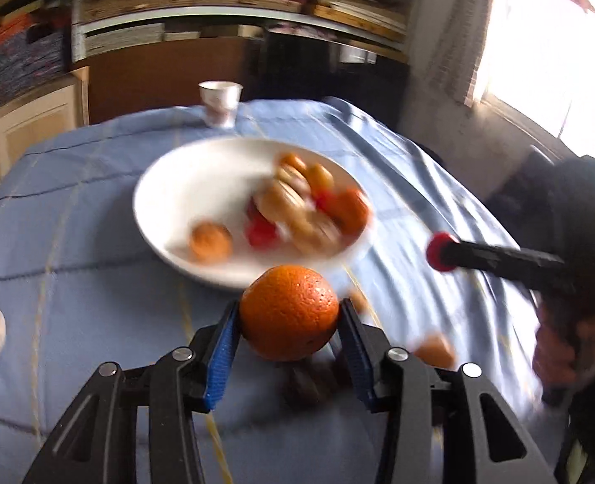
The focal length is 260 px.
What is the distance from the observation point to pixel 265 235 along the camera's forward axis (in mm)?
228

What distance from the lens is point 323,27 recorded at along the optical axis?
1.094 metres

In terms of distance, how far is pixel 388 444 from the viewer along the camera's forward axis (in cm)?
4.7

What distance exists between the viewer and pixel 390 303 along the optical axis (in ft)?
0.777

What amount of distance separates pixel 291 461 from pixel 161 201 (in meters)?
0.270

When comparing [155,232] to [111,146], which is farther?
[111,146]

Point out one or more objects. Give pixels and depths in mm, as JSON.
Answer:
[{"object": "paper cup", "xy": [219, 102], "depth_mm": 404}, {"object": "red fruit", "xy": [439, 250], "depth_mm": 165}, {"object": "white bowl", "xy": [159, 201], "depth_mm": 247}]

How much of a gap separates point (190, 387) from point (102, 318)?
0.554ft

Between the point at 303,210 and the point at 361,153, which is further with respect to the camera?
the point at 361,153

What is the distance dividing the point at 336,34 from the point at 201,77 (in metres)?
0.840

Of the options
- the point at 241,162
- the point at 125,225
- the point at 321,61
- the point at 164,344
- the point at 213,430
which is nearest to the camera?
the point at 213,430

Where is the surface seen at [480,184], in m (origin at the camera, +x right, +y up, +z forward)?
(1.077, 0.333, 1.206)

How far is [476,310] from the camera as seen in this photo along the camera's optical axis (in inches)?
9.64

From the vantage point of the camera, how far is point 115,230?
0.232 metres

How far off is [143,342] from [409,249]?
0.983ft

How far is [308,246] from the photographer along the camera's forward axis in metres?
0.226

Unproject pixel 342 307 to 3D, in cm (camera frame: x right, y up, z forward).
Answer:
(2.1, -3.0, 11.4)

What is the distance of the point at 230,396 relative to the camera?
154 mm
